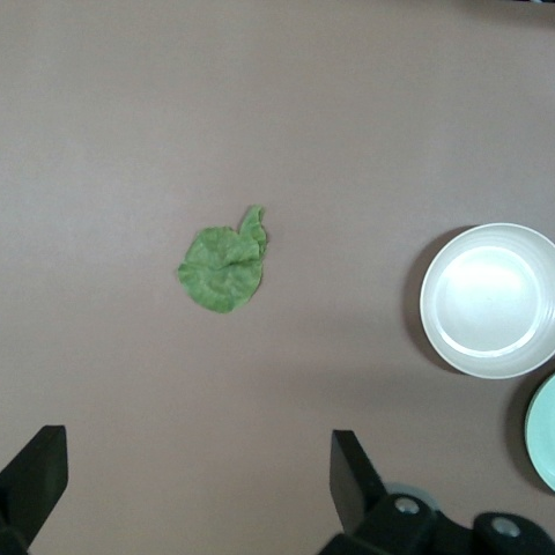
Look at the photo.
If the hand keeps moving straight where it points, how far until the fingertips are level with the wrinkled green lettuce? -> roughly 42.3 centimeters
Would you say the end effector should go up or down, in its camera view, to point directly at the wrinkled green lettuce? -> up
